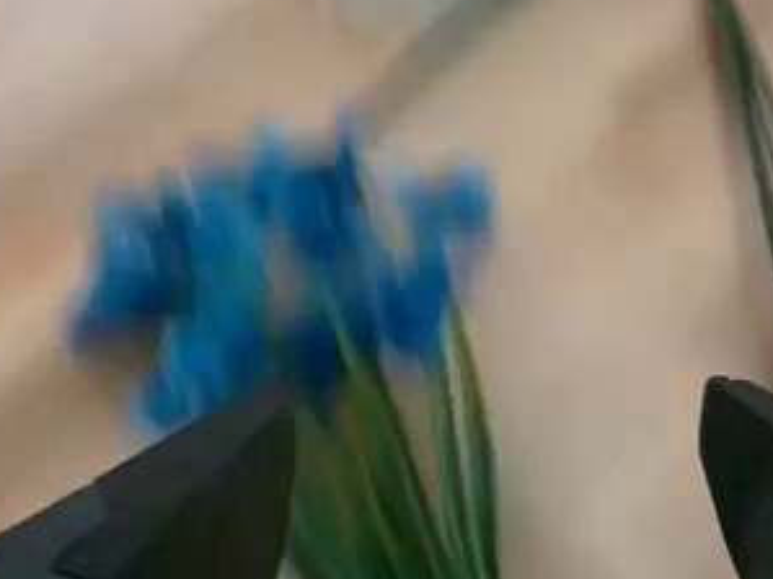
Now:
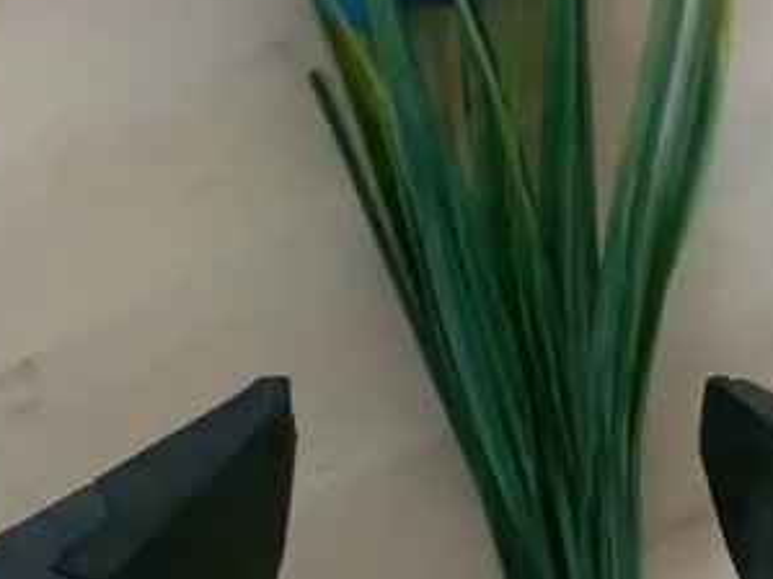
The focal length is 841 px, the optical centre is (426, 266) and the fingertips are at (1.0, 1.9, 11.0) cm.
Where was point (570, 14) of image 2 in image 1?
[381, 406]
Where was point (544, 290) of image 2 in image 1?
out of view
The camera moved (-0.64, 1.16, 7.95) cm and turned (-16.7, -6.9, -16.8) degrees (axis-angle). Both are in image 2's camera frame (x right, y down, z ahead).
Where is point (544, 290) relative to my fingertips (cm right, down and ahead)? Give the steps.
Match in image 1: out of view, so can't triangulate
Depth by eye ≈ 14.1 cm
Right of the camera = (x − centre x) × depth / focal length = (544 − 426) × 14.1 / 841 = 2.0 cm
Down from the camera = (y − centre y) × depth / focal length = (290 − 266) × 14.1 / 841 = 0.4 cm
Offset = (right, down, depth) − fingertips = (2.0, 0.4, 14.1) − (1.0, 1.9, 11.0) = (1.0, -1.5, 3.1) cm
Would the fingertips close on that exact spot? no
